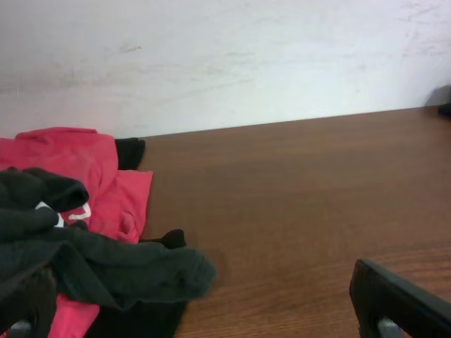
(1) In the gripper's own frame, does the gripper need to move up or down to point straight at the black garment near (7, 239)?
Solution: Down
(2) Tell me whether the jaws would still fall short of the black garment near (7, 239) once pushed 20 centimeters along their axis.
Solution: No
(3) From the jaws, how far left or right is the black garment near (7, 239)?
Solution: Left: 16.0 centimeters
